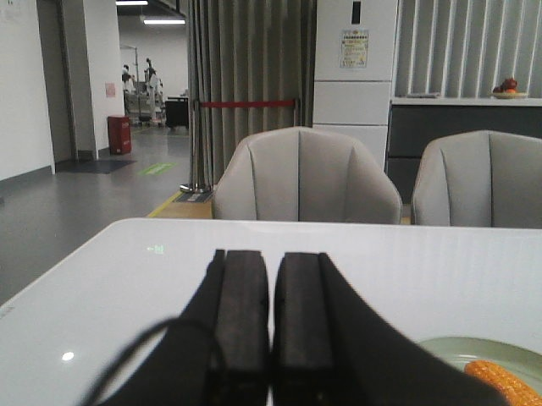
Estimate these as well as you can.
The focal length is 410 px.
Is pixel 80,287 at a shallower depth than pixel 460,338? Answer: no
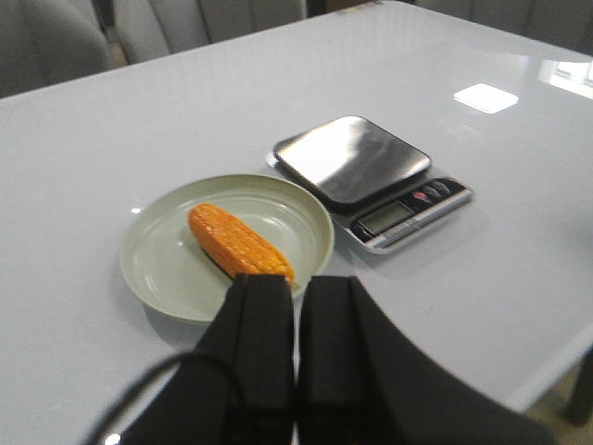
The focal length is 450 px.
Is pixel 329,111 at a shallower depth than pixel 517,345? Answer: no
